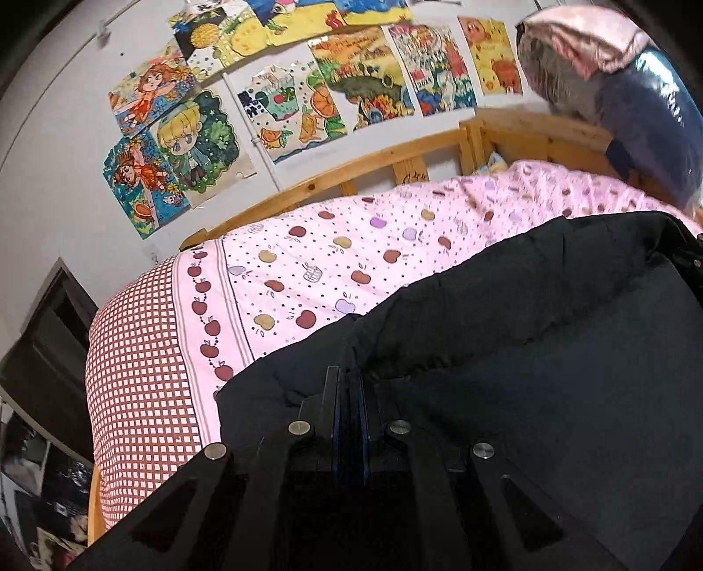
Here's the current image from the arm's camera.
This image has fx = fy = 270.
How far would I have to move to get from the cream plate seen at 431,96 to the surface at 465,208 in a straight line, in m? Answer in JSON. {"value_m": null}
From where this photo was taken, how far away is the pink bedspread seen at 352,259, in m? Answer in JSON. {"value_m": 0.265}
